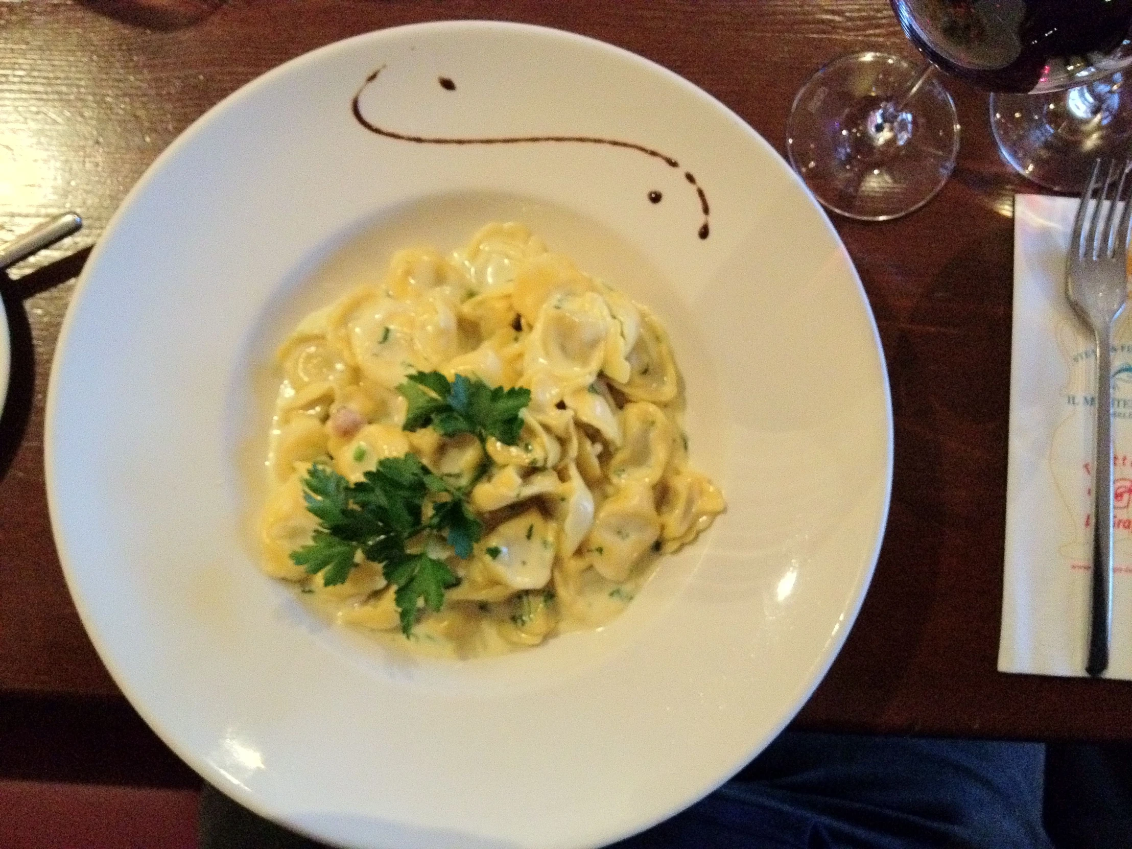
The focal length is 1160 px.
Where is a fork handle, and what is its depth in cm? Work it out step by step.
Location: (1103, 517)
Edge pixels: (1099, 674), (1109, 324)
Size in the image = √((1109 - 1099)² + (674 - 324)²) = 350 px
Real size ≈ 12.9 cm
Distance = focal length × real size / size in the image = 1160 × 12.9 / 350 = 42.8 cm
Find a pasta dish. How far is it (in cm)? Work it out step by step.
Location: (480, 451)
Edge pixels: (266, 505), (680, 400)
Size in the image = √((680 - 266)² + (505 - 400)²) = 427 px
Real size ≈ 16.4 cm
Distance = focal length × real size / size in the image = 1160 × 16.4 / 427 = 44.6 cm
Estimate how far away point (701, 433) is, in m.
0.458
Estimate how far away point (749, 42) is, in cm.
46.8
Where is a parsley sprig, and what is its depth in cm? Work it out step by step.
Location: (406, 496)
Edge pixels: (332, 584), (488, 387)
Size in the image = √((488 - 332)² + (584 - 387)²) = 251 px
Real size ≈ 9.0 cm
Distance = focal length × real size / size in the image = 1160 × 9.0 / 251 = 41.6 cm
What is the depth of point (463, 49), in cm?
42.4
